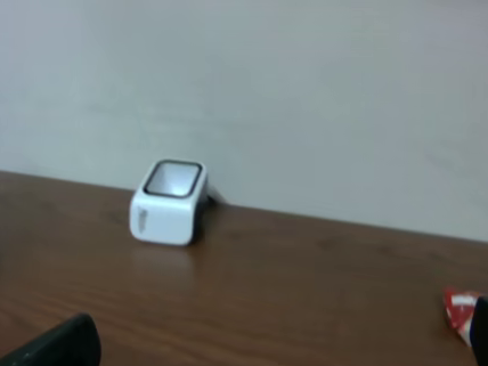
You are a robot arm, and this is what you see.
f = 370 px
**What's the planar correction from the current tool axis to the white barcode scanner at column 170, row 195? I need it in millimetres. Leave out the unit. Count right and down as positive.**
(-146, 129)

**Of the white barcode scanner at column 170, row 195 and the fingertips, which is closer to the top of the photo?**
the white barcode scanner at column 170, row 195

